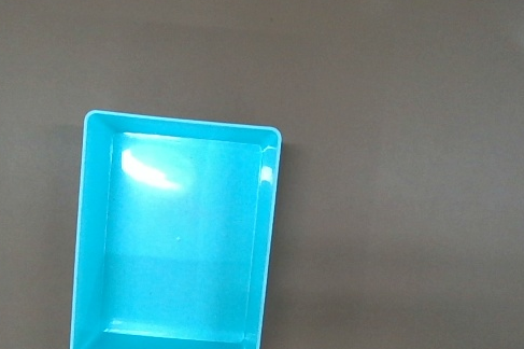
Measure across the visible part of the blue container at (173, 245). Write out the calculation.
Physical span ≈ 24.6 cm
Edge pixels: (76, 237), (269, 254)
Span in pixels = √((269 − 76)² + (254 − 237)²) = 194 px
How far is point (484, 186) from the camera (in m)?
0.633
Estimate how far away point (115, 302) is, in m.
0.626
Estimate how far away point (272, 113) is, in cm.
61.1
